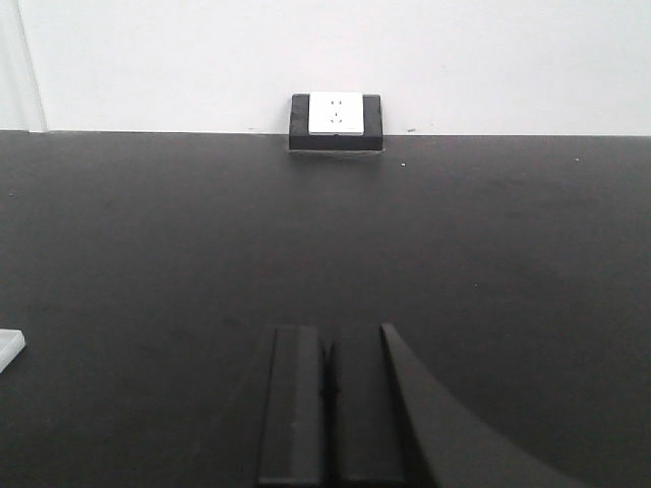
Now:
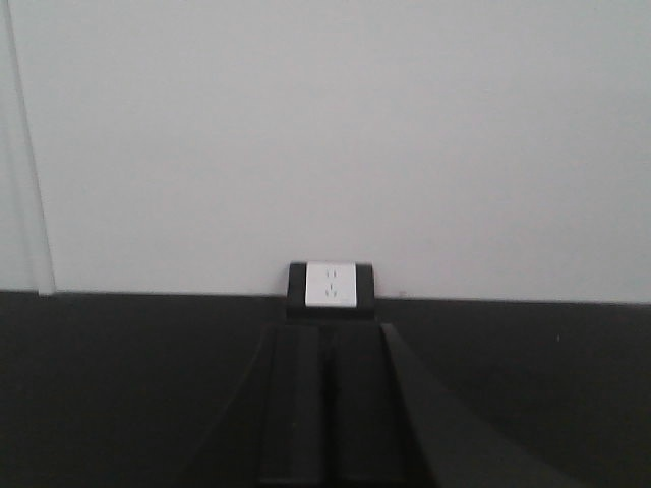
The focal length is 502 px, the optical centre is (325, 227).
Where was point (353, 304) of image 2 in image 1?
[360, 132]
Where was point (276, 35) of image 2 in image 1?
out of view
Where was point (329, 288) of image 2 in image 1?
[333, 116]
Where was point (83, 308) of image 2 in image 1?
[77, 142]
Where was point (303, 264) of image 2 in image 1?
[306, 95]
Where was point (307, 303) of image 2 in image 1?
[311, 132]
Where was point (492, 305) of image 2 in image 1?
[507, 139]
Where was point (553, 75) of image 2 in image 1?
out of view
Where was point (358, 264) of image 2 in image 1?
[365, 95]
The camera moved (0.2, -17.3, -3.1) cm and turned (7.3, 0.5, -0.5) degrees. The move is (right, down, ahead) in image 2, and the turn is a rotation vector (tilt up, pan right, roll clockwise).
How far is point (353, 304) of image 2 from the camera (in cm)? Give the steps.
Same point in image 1: (360, 132)
Lens distortion: small
With the camera's turn undone = (360, 132) rotated by (-7.3, -0.5, 0.5) degrees = (356, 197)
Shift in y = 197 - 304 = -107 px
Pixels from centre = 197 - 227 = -30 px
Depth = (focal length · move down - pixels from centre · move ahead) / shift = (502 · (-17.3) - (-30) · (-3.1)) / (-107) = (-8684.6 - 93) / (-107) = -8777.6 / (-107) = 82.0 cm
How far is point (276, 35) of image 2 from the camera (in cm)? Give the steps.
Same point in image 1: out of view, so can't triangulate
Depth ≈ 76.5 cm
